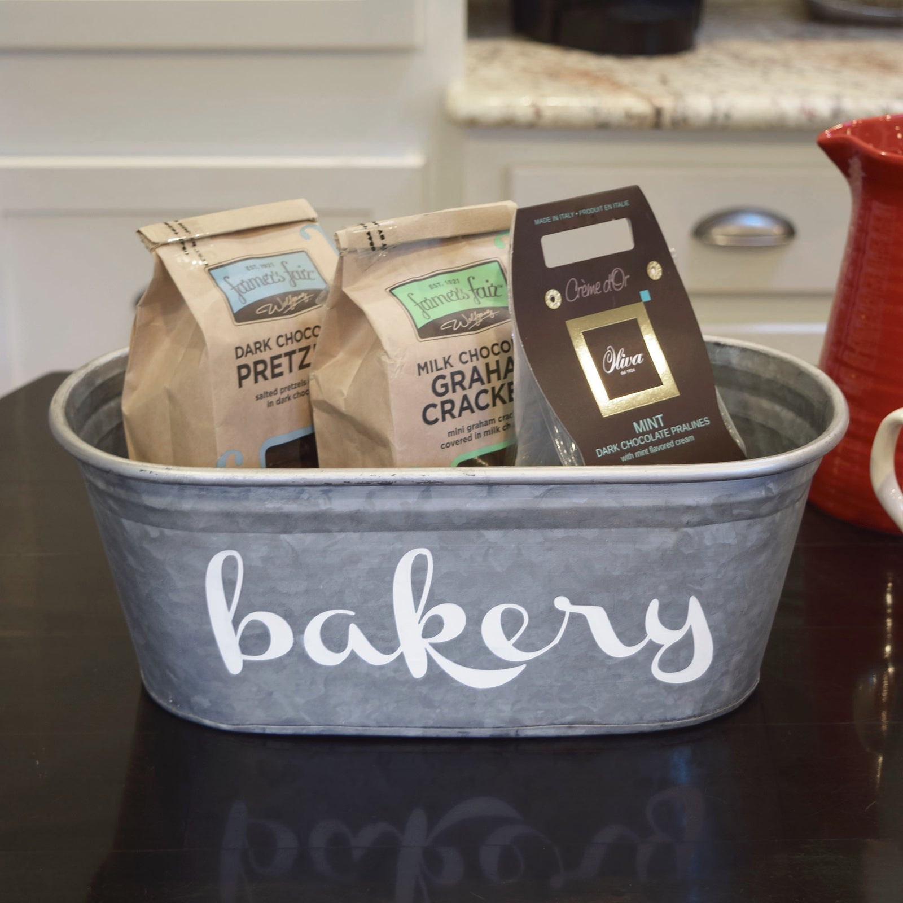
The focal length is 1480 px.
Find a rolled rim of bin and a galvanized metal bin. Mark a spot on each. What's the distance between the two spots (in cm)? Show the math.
Rolled rim of bin: at (456, 472), depth ≈ 58.5 cm
Galvanized metal bin: at (457, 573), depth ≈ 61.0 cm
Difference in the image plane ≈ 4.2 cm
Depth difference = 61.0 - 58.5 = 2.5 cm
Straight-line distance = √(difference in the image plane² + depth difference²) = √(4.2² + 2.5²) = 4.9 cm
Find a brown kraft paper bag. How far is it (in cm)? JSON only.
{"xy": [228, 338], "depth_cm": 67.0}
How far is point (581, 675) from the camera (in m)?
0.634
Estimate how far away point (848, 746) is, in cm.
64.9
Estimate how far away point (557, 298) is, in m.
0.666
